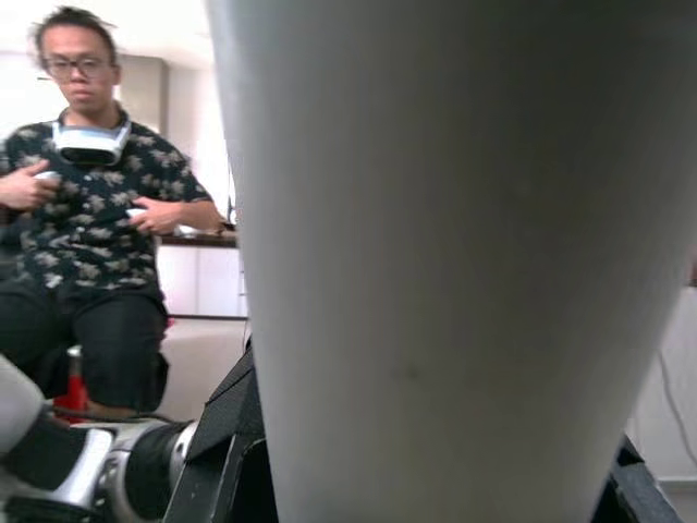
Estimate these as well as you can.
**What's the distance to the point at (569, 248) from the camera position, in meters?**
about 0.045 m

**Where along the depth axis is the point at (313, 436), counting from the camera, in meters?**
about 0.060 m

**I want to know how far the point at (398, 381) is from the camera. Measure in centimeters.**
about 5.2 cm

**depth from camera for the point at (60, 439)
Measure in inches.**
about 11.2 in

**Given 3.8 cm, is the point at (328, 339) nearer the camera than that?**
no

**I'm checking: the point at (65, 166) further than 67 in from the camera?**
no

